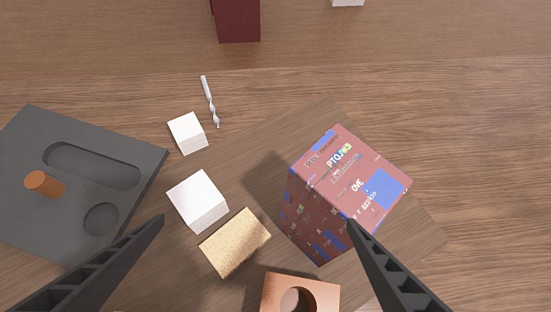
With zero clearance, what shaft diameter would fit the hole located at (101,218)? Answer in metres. 0.038
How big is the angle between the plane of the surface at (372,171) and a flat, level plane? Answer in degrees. 0
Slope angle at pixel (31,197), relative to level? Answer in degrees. 0
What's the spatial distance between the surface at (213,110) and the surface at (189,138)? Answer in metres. 0.070
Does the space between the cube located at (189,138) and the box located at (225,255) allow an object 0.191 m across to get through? No.
